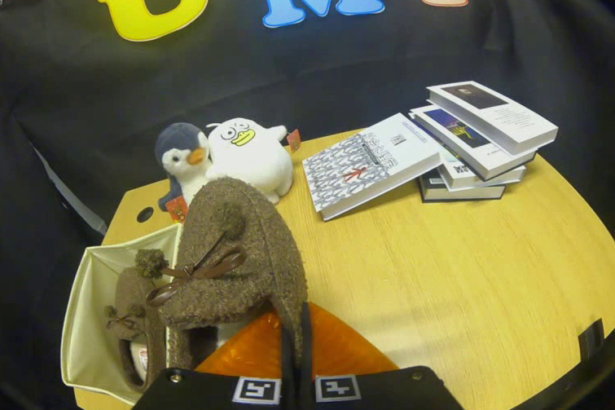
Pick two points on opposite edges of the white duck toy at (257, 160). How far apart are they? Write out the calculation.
Actual size: about 14.6 cm
Endpoints: (211, 159), (290, 162)
Apparent size = sqrt((290 - 211)^2 + (162 - 159)^2) = 79 px
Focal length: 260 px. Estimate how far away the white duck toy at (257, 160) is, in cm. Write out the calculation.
Depth = focal length * actual size / apparent size = 260 * 14.6 / 79 = 48.1 cm
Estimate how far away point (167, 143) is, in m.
0.385
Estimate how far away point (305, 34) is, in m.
0.534
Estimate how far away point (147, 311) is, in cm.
26.8
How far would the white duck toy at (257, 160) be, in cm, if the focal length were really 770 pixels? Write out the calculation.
Depth = focal length * actual size / apparent size = 770 * 14.6 / 79 = 142.3 cm
